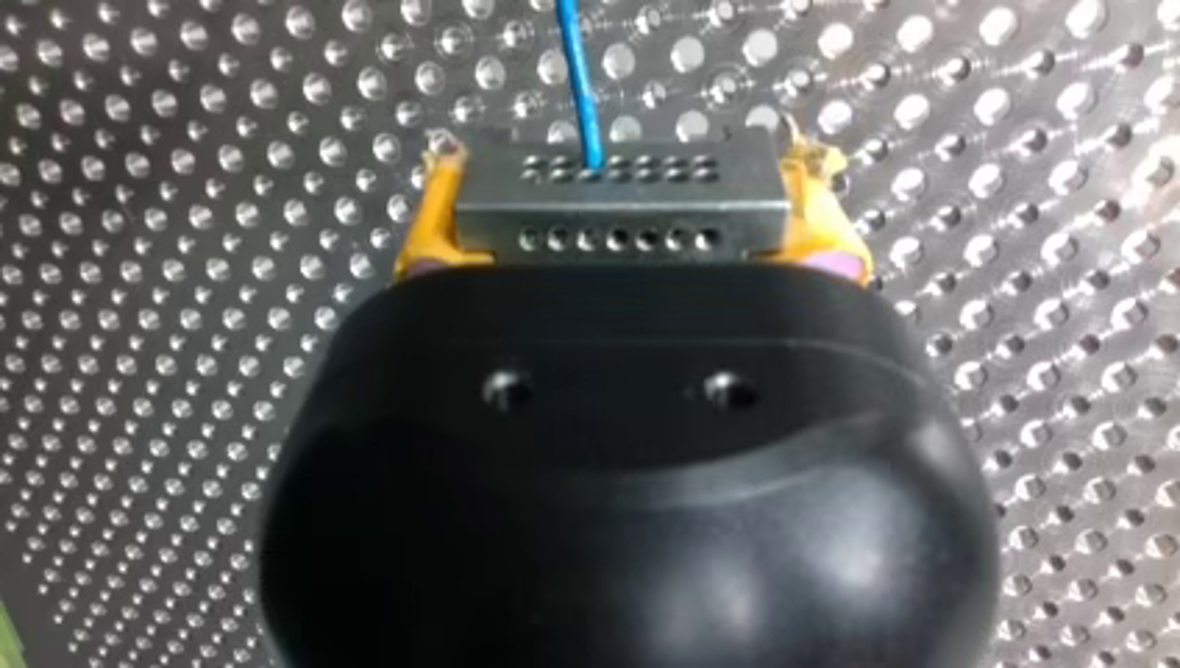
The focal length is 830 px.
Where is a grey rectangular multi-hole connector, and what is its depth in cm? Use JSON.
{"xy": [683, 201], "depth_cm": 12.0}
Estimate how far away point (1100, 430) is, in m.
0.255
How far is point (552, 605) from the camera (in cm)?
6.5
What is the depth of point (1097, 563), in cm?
27.4
